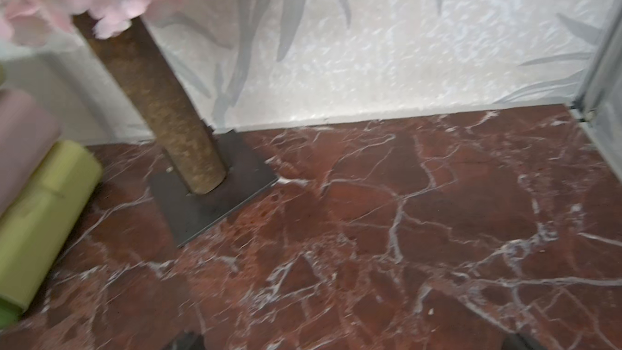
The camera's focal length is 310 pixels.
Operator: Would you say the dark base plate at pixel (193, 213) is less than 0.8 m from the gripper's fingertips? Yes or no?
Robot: yes
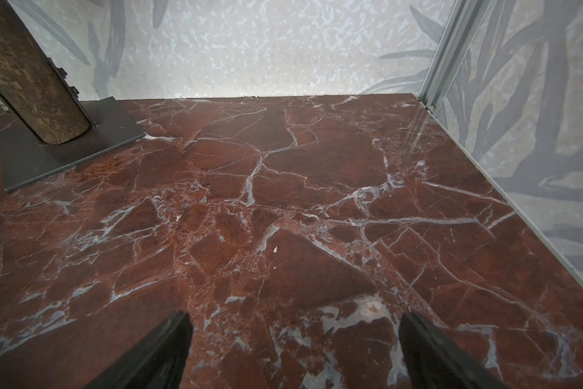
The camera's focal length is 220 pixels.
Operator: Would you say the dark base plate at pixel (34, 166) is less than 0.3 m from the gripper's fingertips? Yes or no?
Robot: no
